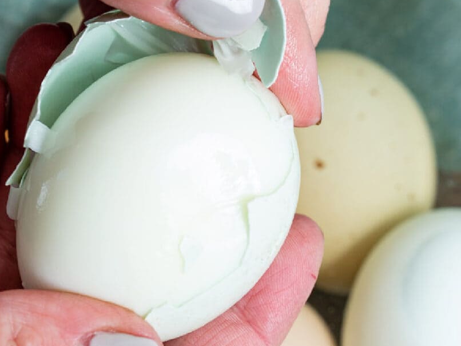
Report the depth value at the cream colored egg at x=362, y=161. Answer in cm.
about 29.4 cm
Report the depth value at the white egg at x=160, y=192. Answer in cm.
about 21.3 cm
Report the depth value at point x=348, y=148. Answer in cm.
about 29.4 cm
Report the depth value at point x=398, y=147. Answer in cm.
about 29.6 cm
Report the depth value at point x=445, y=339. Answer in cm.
about 26.9 cm
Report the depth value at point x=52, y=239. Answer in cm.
about 21.8 cm
